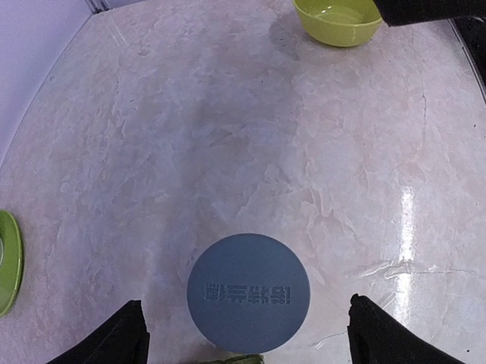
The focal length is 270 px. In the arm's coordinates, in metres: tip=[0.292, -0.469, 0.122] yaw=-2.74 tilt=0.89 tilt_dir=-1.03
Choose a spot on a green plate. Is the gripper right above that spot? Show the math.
Green plate: pixel (14, 244)
Spot straight below the gripper: (249, 314)
Gap right in the picture: about -0.321 m
Gap up in the picture: about 0.042 m
Picture right, in the arm's axes = (cos(yaw), sin(yaw)) = (cos(-2.74), sin(-2.74)) = (-0.920, -0.391)
Picture up, in the arm's axes = (-sin(yaw), cos(yaw)) = (0.391, -0.920)
Move = gap right * picture right + gap up * picture up = -0.321 * (-0.920, -0.391) + 0.042 * (0.391, -0.920) = (0.312, 0.087) m
Goal = tip + move = (0.292, -0.469) + (0.312, 0.087) = (0.604, -0.382) m
Distance to move = sqrt(0.312^2 + 0.087^2) = 0.324 m
Lined up (within 0.02 m)? 0.324 >= 0.02, so no
